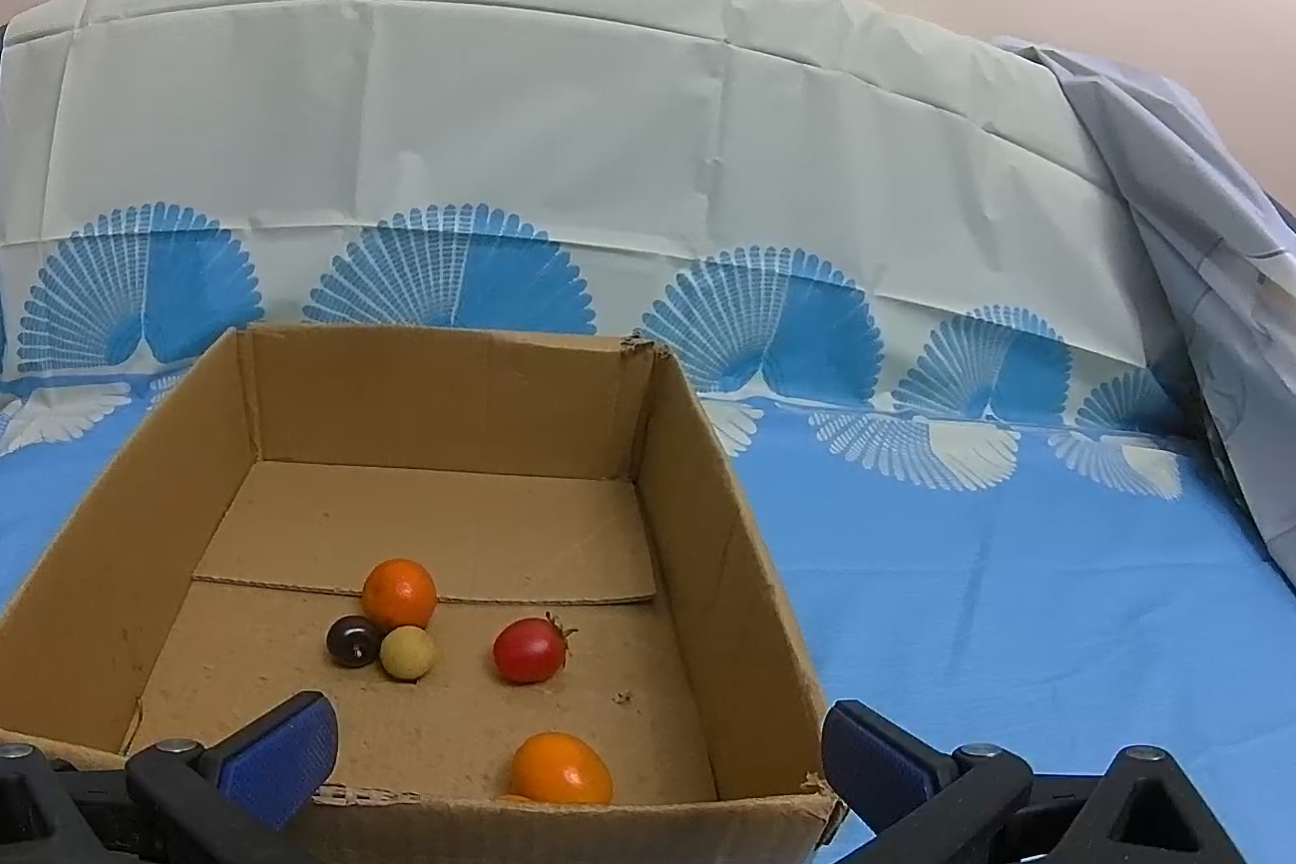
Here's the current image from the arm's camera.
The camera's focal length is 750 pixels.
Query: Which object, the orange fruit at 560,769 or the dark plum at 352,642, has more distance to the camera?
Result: The dark plum.
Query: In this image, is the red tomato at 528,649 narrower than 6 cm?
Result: Yes.
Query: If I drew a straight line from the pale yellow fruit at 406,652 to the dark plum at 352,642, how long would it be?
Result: 2.8 cm.
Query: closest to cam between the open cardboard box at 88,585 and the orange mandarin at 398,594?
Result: The open cardboard box.
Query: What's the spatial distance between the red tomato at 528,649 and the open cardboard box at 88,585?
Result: 20.4 cm.
